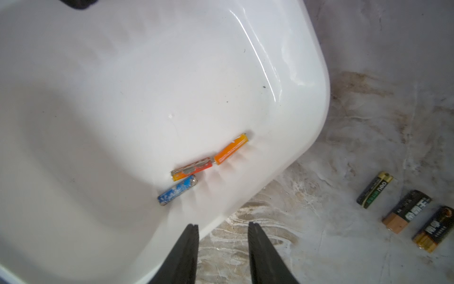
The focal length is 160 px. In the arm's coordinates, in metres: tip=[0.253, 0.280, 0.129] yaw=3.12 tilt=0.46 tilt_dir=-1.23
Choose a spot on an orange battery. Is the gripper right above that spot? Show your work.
Orange battery: at (240, 141)
Where the gripper would land: (240, 180)
Error right in the image ≈ 0.002 m
Error up in the image ≈ 0.048 m
Image right, in the arm's axes = (cos(yaw), sin(yaw)) = (cos(3.12), sin(3.12)) = (-1.000, 0.022)
Image up, in the arm's axes = (-sin(yaw), cos(yaw)) = (-0.022, -1.000)
Move = error right × image right + error up × image up = 0.002 × (-1.000, 0.022) + 0.048 × (-0.022, -1.000) = (-0.003, -0.048) m
Target = tip + move = (0.253, 0.280) + (-0.003, -0.048) = (0.250, 0.232) m
Length of the move = √((-0.003)² + (-0.048)²) = 0.048 m
Lined up (within 0.02 m)? 0.048 ≥ 0.02, so no
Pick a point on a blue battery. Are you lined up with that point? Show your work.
Blue battery: at (166, 197)
Where the gripper would land: (240, 180)
Error right in the image ≈ -0.079 m
Error up in the image ≈ -0.011 m
Image right, in the arm's axes = (cos(yaw), sin(yaw)) = (cos(3.12), sin(3.12)) = (-1.000, 0.022)
Image up, in the arm's axes = (-sin(yaw), cos(yaw)) = (-0.022, -1.000)
Move = error right × image right + error up × image up = -0.079 × (-1.000, 0.022) + (-0.011) × (-0.022, -1.000) = (0.079, 0.009) m
Target = tip + move = (0.253, 0.280) + (0.079, 0.009) = (0.332, 0.289) m
Length of the move = √(0.079² + 0.009²) = 0.080 m
Lined up (within 0.02 m)? 0.080 ≥ 0.02, so no
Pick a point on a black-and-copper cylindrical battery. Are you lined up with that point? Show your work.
Black-and-copper cylindrical battery: at (412, 204)
Where the gripper would land: (240, 180)
Error right in the image ≈ 0.182 m
Error up in the image ≈ -0.013 m
Image right, in the arm's axes = (cos(yaw), sin(yaw)) = (cos(3.12), sin(3.12)) = (-1.000, 0.022)
Image up, in the arm's axes = (-sin(yaw), cos(yaw)) = (-0.022, -1.000)
Move = error right × image right + error up × image up = 0.182 × (-1.000, 0.022) + (-0.013) × (-0.022, -1.000) = (-0.182, 0.017) m
Target = tip + move = (0.253, 0.280) + (-0.182, 0.017) = (0.071, 0.297) m
Length of the move = √((-0.182)² + 0.017²) = 0.183 m
Lined up (within 0.02 m)? 0.183 ≥ 0.02, so no
